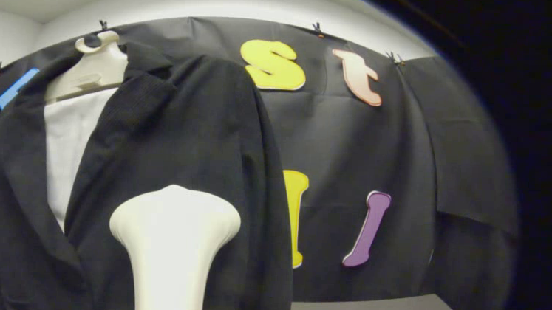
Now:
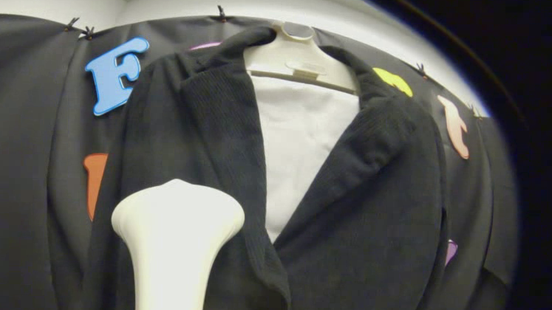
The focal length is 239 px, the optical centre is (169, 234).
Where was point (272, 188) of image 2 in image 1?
[57, 189]
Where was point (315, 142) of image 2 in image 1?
[81, 143]
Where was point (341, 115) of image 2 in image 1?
[98, 114]
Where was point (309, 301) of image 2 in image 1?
[99, 266]
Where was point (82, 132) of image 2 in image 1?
hidden
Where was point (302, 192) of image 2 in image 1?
[74, 185]
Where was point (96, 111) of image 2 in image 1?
hidden
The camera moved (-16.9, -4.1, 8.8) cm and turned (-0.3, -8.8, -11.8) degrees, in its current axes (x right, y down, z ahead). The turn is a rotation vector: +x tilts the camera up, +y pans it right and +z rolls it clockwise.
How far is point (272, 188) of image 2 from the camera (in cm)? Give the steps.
In image 1: (57, 189)
Lens distortion: too large to triangulate
Depth by eye: about 19.1 cm
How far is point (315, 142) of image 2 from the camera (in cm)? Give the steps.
In image 1: (81, 143)
Lens distortion: too large to triangulate
Depth by eye: about 16.7 cm
